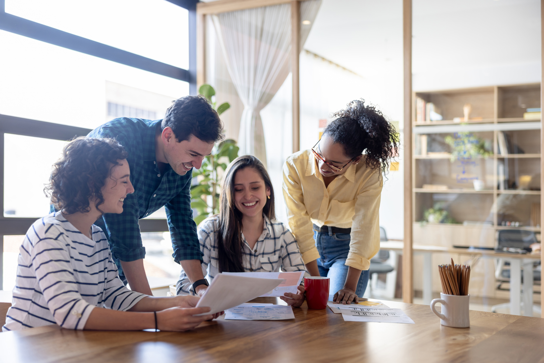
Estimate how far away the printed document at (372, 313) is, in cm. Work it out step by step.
Opposite edges: (341, 312), (406, 314)
Physical size parallel to the image plane ≈ 18.2 cm
Apparent size = √((406 - 341)² + (314 - 312)²) = 65 px
Focal length ≈ 440 px
Depth = focal length · physical size / apparent size = 440 · 18.2 / 65 = 123.2 cm
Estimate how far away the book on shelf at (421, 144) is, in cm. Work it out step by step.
Opposite edges: (421, 134), (420, 155)
Physical size parallel to the image plane ≈ 15.3 cm
Apparent size = √((421 - 420)² + (155 - 134)²) = 21 px
Depth = focal length · physical size / apparent size = 440 · 15.3 / 21 = 320.6 cm
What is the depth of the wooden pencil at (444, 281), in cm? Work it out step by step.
Opposite edges: (442, 264), (448, 294)
Physical size parallel to the image plane ≈ 7.9 cm
Apparent size = √((448 - 442)² + (294 - 264)²) = 31 px
Depth = focal length · physical size / apparent size = 440 · 7.9 / 31 = 112.1 cm
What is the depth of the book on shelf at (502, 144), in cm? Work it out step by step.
Opposite edges: (500, 131), (504, 155)
Physical size parallel to the image plane ≈ 17.0 cm
Apparent size = √((504 - 500)² + (155 - 131)²) = 24 px
Depth = focal length · physical size / apparent size = 440 · 17.0 / 24 = 311.7 cm
